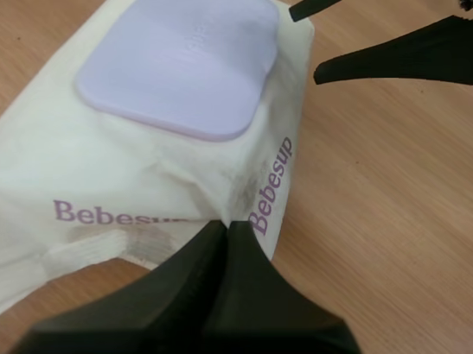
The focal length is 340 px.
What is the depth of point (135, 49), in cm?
14.5
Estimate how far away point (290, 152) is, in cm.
16.7
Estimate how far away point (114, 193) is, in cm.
11.8
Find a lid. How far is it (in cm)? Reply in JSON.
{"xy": [181, 54], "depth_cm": 14.9}
